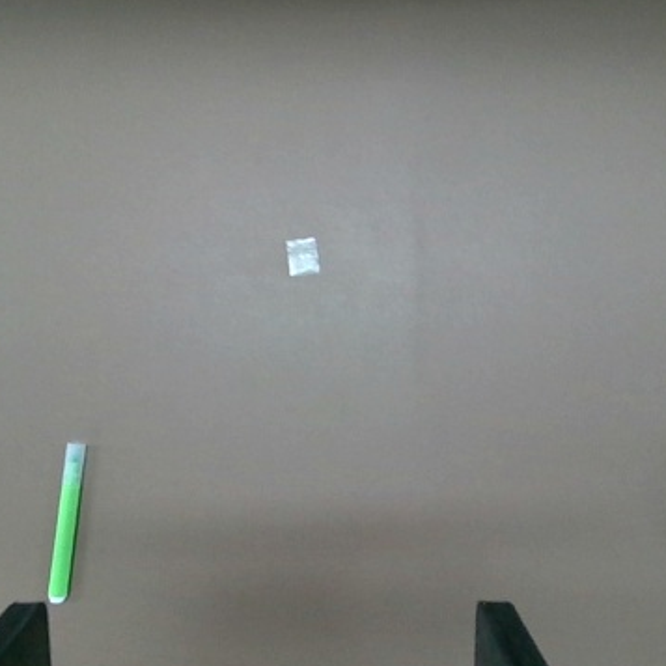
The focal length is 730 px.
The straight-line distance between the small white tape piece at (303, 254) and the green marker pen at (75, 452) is 9.9 inches.
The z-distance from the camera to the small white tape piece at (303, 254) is 23.5 inches.
